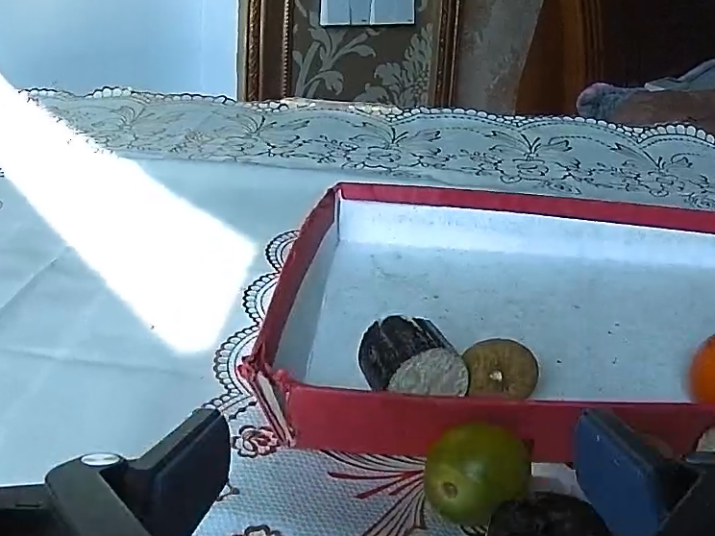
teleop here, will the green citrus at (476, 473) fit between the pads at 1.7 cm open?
no
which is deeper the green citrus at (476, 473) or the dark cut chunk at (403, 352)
the dark cut chunk
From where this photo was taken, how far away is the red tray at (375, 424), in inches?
approximately 9.0 in
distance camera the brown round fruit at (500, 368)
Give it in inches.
approximately 10.1 in
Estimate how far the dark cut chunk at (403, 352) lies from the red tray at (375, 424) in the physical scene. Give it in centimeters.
approximately 2.8 cm
